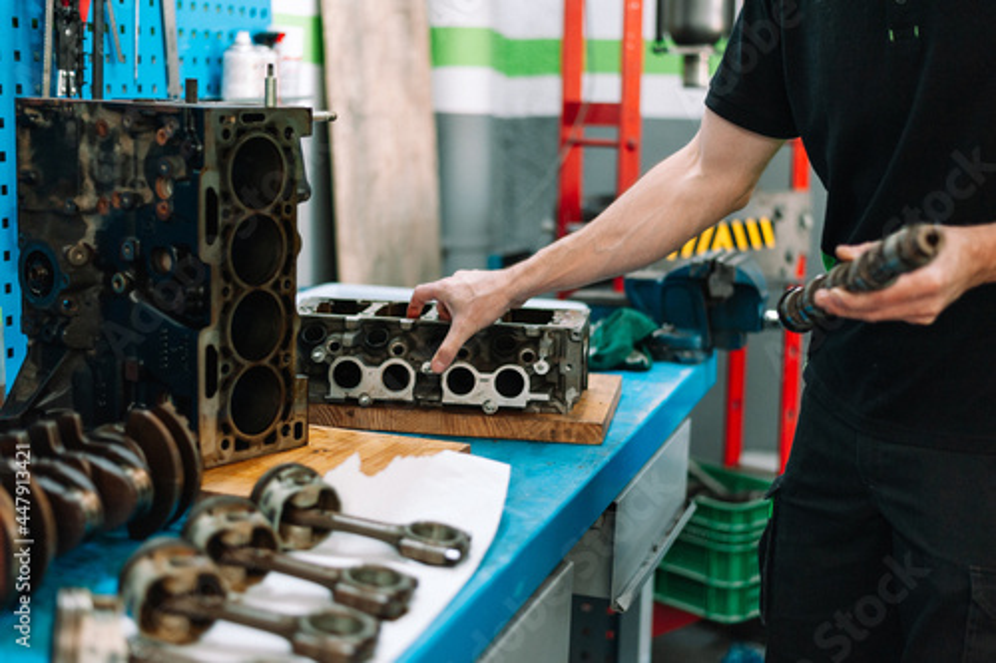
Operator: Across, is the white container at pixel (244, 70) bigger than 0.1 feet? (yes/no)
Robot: yes
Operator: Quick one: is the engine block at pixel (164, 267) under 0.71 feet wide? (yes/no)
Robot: no
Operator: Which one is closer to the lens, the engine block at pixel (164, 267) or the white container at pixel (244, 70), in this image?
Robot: engine block
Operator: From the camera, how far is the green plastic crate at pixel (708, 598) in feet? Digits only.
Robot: 11.0
